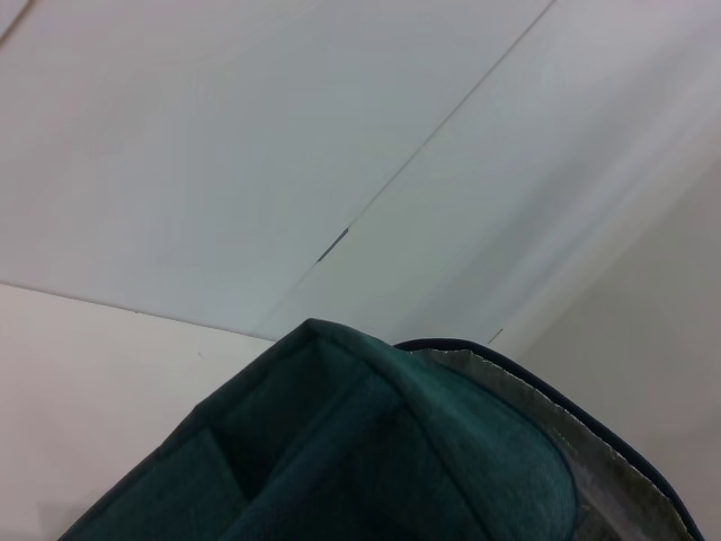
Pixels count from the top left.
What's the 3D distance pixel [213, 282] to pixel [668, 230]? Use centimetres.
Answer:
139.7 centimetres.
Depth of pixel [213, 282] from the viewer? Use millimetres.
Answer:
573 millimetres.
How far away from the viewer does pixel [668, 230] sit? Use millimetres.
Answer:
1659 millimetres.
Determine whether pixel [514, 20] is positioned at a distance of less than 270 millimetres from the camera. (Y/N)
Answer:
N.
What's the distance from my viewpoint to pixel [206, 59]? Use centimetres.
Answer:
40.4 centimetres.
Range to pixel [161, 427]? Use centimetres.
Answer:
44.1 centimetres.
